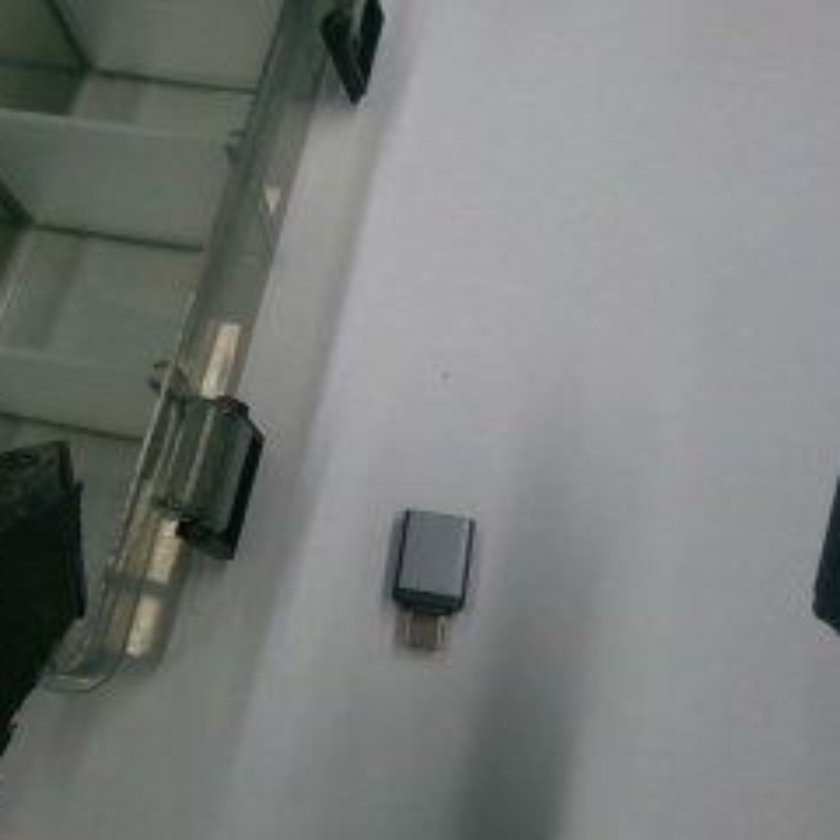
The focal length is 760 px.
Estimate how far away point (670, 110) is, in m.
0.19
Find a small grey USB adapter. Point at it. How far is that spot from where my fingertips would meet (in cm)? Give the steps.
Where the fingertips would meet: at (446, 470), depth ≈ 11.4 cm
Small grey USB adapter: at (435, 547), depth ≈ 15.3 cm
Forward = object depth − fingertip depth = 15.3 − 11.4 = 3.9 cm
Right of the fingertips ≈ 0.1 cm
Down from the fingertips ≈ 1.8 cm
Straight-line distance = √(forward² + right² + down²) = √(3.9² + 0.1² + 1.8²) = 4.3 cm
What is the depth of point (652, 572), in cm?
15.6
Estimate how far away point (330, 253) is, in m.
0.18
